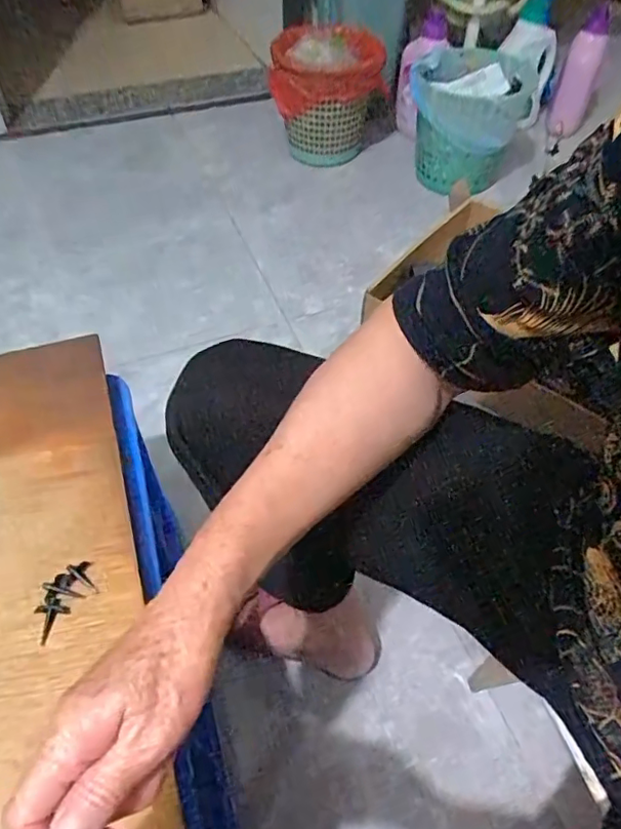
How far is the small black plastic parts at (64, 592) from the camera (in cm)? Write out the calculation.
Endpoints: (91, 562), (41, 646)
Physical size ≈ 7.3 cm
Size in the image = sqrt((91 - 41)^2 + (646 - 562)^2) = 98 px
Focal length ≈ 570 px
Distance = focal length * physical size / size in the image = 570 * 7.3 / 98 = 42.5 cm
